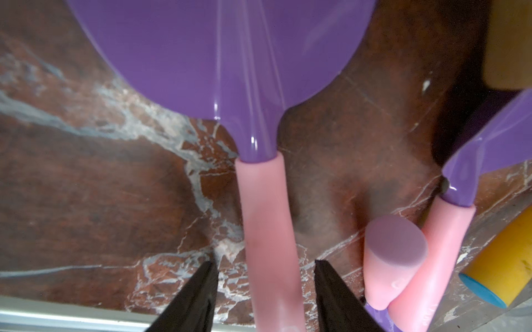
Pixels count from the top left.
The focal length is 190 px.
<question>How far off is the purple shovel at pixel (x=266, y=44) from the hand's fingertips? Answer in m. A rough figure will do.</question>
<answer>0.09 m</answer>
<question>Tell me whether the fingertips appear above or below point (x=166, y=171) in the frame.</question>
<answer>below</answer>
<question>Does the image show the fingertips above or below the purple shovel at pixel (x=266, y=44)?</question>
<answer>below</answer>
